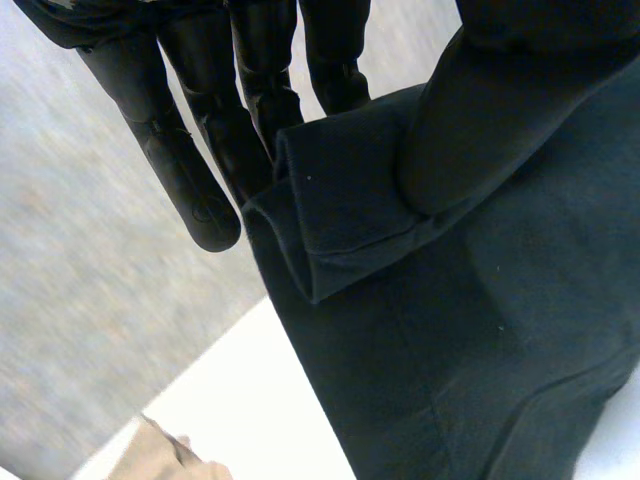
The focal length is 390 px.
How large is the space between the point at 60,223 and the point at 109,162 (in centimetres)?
12.8

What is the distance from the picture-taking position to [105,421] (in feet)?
2.313

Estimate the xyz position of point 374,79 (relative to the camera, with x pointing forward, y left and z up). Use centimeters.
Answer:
(88.3, -12.1, 37.0)

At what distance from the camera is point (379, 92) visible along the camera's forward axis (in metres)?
0.892

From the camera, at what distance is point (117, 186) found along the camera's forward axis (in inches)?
26.55

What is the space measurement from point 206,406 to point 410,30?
90.0 centimetres

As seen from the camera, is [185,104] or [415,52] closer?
[185,104]

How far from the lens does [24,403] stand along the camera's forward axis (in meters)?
0.647

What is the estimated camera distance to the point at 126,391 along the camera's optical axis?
2.350 feet

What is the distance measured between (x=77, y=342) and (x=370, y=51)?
0.825 metres

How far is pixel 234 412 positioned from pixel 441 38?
37.08 inches

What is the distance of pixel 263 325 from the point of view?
2.365 feet

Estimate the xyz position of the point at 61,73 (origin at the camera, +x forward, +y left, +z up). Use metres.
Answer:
(0.621, 0.415, 0.272)

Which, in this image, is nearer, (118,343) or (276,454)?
(276,454)

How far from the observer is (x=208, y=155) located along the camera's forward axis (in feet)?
2.427

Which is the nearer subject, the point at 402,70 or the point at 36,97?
the point at 36,97

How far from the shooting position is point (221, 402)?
1.954 ft

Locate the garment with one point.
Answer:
(479,329)
